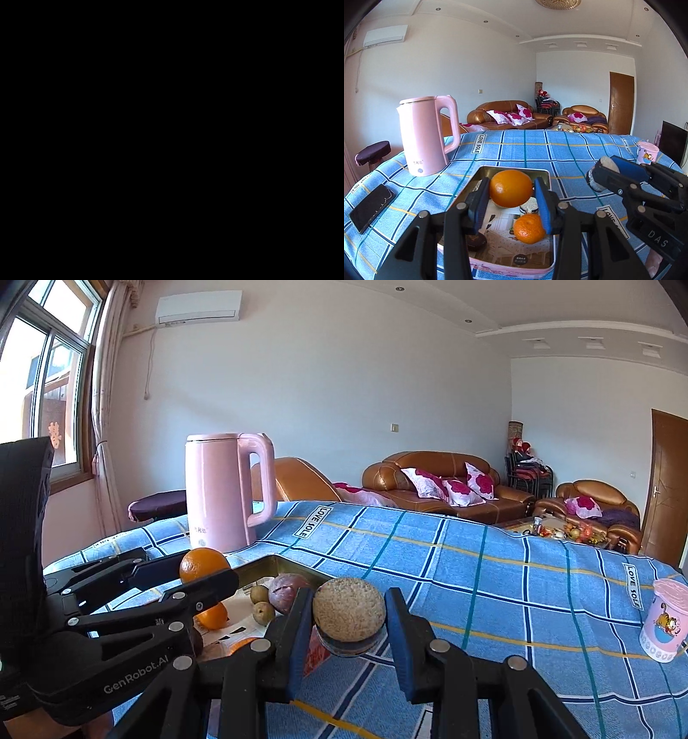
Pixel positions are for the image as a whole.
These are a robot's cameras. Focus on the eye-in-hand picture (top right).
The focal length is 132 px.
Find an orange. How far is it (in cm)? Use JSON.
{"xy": [511, 188], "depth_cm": 10.4}
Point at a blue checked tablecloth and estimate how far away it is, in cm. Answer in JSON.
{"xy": [558, 155], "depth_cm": 39.4}
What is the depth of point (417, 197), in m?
0.213
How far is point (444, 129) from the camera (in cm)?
102.6
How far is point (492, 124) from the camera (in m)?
2.233
